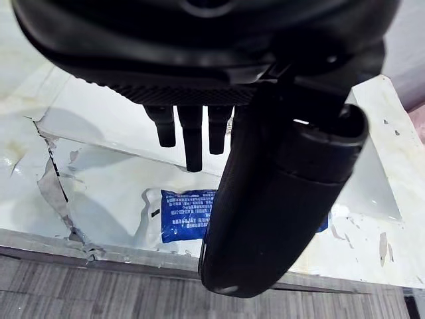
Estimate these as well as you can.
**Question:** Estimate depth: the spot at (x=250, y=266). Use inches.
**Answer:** 2.9

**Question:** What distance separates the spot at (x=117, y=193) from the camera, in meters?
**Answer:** 0.181

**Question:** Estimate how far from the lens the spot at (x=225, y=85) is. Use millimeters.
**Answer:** 56

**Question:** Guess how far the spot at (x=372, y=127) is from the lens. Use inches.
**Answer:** 16.9

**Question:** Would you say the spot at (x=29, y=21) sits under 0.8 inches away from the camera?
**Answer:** no

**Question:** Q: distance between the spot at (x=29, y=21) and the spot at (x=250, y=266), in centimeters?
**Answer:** 9.2

